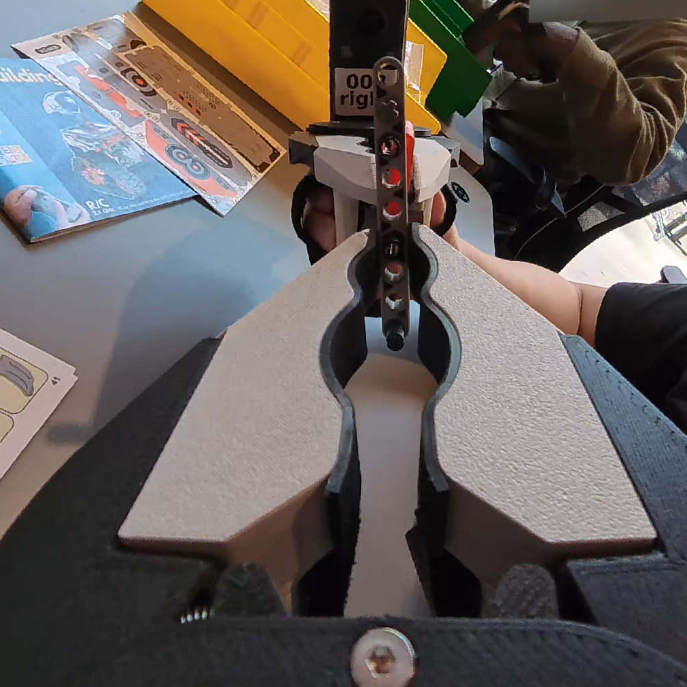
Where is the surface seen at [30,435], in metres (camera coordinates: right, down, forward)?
(-0.132, 0.036, 0.257)

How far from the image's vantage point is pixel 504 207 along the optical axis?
1155mm

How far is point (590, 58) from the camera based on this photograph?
0.764 m

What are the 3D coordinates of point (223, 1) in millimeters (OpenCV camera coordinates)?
(-99, -295, 448)

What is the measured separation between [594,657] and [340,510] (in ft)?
0.113

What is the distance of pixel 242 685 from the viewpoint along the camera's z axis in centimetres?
5.4

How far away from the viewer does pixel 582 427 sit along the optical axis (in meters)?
0.077

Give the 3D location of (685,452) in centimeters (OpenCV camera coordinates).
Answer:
(4.7, 1.4, 7.2)

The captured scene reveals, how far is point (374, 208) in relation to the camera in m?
0.254

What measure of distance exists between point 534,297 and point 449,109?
1.539 ft

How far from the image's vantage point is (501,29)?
722mm

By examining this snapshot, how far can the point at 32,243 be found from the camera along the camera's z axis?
0.300 m

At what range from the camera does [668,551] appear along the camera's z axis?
6.2cm

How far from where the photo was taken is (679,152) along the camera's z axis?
1223 millimetres
